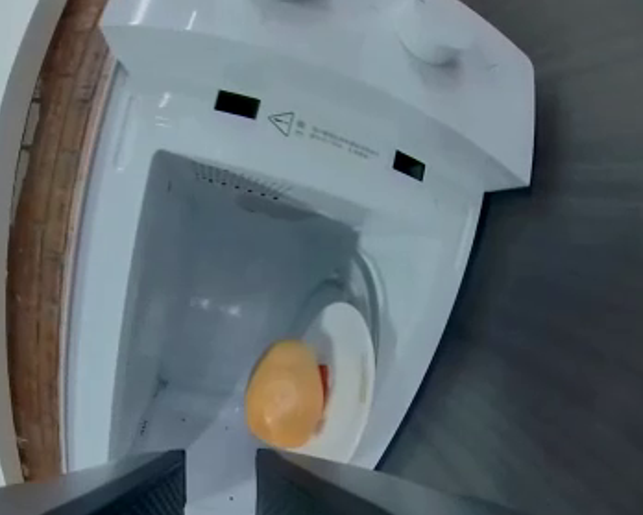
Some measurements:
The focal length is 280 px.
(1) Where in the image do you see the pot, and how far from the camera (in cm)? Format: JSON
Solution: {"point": null, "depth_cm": null}
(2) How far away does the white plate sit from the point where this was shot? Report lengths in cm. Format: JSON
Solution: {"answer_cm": 20.8}
